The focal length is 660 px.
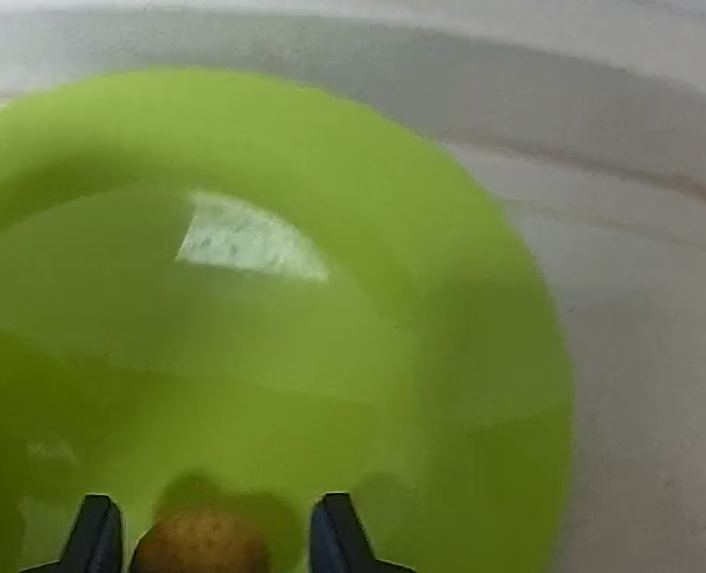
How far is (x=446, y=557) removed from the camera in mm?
125

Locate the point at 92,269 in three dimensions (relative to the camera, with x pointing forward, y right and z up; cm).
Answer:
(17.7, -7.4, 0.5)

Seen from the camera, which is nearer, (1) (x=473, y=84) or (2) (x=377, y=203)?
(2) (x=377, y=203)

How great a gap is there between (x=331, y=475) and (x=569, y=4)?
166mm

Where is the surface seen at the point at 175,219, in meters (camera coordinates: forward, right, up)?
(0.190, -0.052, 0.020)

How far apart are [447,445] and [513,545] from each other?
2.8 cm

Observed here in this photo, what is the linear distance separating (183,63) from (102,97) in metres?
0.034

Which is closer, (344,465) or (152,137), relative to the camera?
(344,465)

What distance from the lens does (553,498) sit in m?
0.130

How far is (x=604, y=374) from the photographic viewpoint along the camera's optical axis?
176 mm

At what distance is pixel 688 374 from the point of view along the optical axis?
17.8cm

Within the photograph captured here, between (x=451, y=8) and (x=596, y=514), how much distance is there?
0.515ft

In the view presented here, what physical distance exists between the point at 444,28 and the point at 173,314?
0.408 ft

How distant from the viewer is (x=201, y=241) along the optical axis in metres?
0.186

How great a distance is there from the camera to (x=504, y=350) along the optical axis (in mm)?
156

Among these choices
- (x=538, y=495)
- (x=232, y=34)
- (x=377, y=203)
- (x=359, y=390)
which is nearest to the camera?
(x=538, y=495)

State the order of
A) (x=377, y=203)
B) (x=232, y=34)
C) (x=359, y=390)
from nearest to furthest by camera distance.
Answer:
(x=359, y=390)
(x=377, y=203)
(x=232, y=34)

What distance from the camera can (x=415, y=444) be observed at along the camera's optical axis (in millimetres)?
146

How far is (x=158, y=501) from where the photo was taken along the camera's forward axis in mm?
138

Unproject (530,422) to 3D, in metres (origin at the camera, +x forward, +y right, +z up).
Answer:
(0.142, 0.040, -0.029)

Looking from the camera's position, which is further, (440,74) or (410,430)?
(440,74)

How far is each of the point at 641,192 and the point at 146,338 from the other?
178 mm

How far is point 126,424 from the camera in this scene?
0.149 m
